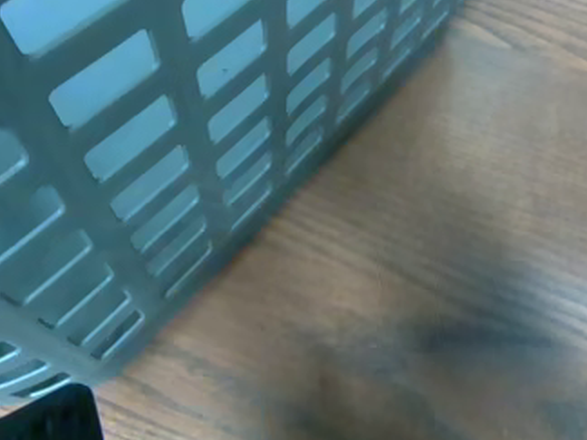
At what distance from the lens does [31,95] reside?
12.2 centimetres

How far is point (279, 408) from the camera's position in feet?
0.83

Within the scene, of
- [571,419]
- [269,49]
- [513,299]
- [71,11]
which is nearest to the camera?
[269,49]

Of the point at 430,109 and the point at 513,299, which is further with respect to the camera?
the point at 430,109

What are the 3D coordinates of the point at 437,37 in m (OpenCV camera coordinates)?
(0.087, -0.111, 0.346)

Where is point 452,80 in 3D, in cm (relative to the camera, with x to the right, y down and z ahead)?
(9.3, -8.2, 33.5)

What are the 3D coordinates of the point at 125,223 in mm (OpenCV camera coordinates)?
(-47, 1, 179)

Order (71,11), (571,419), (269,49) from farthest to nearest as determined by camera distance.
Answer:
1. (71,11)
2. (571,419)
3. (269,49)

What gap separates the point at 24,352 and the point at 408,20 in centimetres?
19.8

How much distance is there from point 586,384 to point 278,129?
0.17m

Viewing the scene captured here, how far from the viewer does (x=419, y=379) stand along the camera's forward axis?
0.25 metres

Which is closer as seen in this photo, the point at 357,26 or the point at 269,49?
the point at 269,49

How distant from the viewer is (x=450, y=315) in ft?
0.87

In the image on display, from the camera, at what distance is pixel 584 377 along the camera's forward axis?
248mm

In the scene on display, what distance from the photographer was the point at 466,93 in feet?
1.08

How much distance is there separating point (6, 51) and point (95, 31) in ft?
0.06

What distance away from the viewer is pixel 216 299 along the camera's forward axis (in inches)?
10.90

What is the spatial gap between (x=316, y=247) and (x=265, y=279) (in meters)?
0.03

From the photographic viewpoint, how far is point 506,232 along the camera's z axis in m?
0.28

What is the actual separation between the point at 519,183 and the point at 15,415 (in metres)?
0.27

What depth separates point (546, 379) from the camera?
24.9 cm
